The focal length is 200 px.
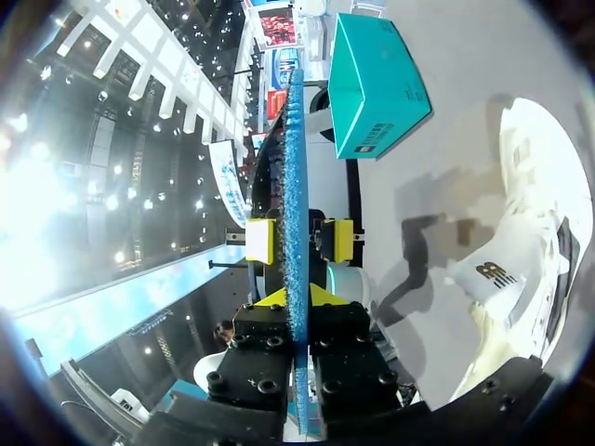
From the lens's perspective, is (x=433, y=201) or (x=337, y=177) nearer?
(x=433, y=201)

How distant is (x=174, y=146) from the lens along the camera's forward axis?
4992 mm

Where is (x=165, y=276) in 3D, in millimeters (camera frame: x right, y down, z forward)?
(-3889, 1780, 4433)

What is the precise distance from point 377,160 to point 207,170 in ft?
22.240

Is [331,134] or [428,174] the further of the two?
[331,134]

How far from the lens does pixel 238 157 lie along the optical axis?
6.618 metres

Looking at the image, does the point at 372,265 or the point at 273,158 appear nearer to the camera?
the point at 372,265

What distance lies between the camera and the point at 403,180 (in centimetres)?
45.2

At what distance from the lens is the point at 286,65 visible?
5726 mm

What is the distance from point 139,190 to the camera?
13.122ft

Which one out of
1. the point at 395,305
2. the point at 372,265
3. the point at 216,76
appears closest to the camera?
the point at 395,305

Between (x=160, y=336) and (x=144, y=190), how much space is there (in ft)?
13.810

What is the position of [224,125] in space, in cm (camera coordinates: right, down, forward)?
(-297.0, -340.0, 666.3)

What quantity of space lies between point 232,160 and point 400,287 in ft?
21.919

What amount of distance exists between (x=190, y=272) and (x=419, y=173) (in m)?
6.555

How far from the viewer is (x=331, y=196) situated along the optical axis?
2.582 meters

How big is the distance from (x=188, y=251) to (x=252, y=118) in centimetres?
528.0

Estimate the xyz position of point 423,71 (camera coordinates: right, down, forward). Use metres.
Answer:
(0.238, -0.279, 0.252)

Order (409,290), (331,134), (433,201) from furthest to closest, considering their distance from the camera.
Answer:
(331,134)
(409,290)
(433,201)

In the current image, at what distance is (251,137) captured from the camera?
6.623 meters

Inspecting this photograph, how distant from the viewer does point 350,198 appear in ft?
8.482

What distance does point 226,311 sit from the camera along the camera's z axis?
6.163 m

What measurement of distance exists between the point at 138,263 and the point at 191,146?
13.381 ft
